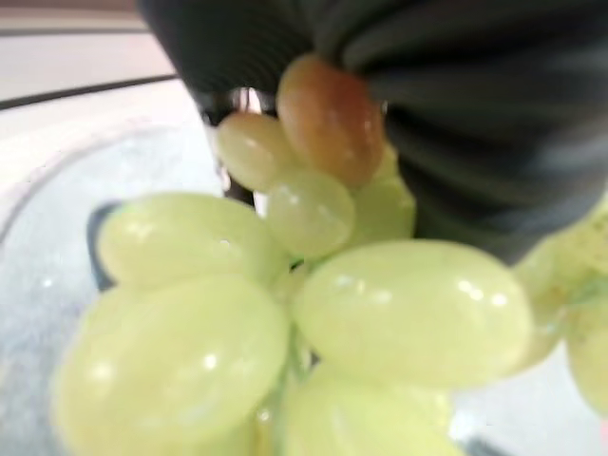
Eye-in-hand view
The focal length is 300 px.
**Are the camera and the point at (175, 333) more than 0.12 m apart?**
no

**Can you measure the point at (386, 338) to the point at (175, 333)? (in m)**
0.056

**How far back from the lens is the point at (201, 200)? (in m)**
0.093

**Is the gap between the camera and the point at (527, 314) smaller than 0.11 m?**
yes

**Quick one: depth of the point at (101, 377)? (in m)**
0.073

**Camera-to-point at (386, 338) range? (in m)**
0.076

